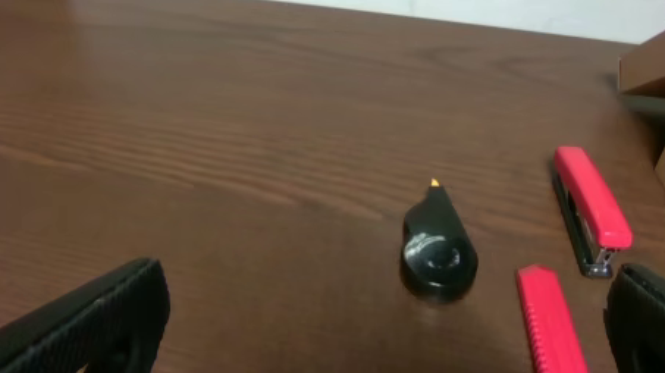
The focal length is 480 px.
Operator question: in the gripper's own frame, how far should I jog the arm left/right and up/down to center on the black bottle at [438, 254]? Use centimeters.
right: 3.2 centimeters; down: 12.2 centimeters

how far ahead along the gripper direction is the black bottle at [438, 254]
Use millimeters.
144 millimeters

